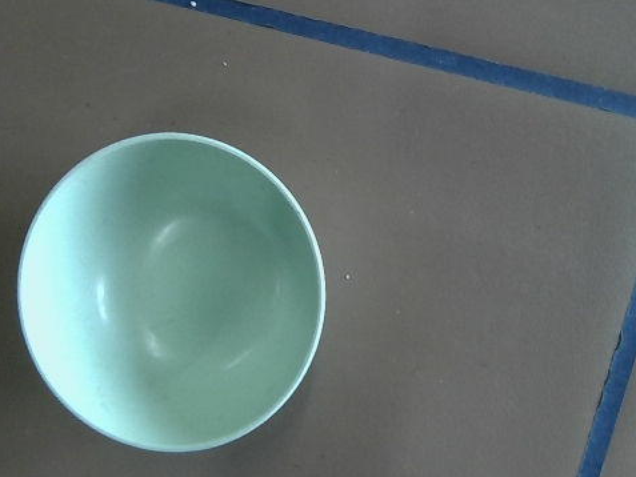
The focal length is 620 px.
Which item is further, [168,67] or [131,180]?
[168,67]

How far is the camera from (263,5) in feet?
1.015

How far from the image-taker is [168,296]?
305 mm

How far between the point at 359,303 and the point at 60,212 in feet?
0.468

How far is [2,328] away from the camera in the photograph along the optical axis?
33.2 cm

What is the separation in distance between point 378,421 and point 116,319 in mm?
137

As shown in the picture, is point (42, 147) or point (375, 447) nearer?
point (375, 447)

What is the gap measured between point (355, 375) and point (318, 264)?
0.079 m

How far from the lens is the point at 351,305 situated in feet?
1.004

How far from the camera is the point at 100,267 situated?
295mm

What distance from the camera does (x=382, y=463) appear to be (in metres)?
0.304

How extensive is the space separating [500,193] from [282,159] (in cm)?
10.9

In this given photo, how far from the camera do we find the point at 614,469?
0.942 feet

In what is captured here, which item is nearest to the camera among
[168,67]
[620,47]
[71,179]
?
[71,179]

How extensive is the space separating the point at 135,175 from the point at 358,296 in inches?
4.69

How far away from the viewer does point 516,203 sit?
0.960 ft

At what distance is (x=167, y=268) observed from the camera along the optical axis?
30.4cm

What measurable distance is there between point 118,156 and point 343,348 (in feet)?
0.456

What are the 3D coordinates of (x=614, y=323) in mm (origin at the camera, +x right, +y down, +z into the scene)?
(140, 40, 287)

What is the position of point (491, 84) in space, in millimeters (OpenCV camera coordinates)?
(83, -74, 293)

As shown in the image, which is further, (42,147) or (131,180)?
(42,147)

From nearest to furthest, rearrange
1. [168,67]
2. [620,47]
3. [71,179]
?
[71,179] → [620,47] → [168,67]

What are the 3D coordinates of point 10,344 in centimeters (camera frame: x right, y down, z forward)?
(-16.3, 5.6, 33.2)
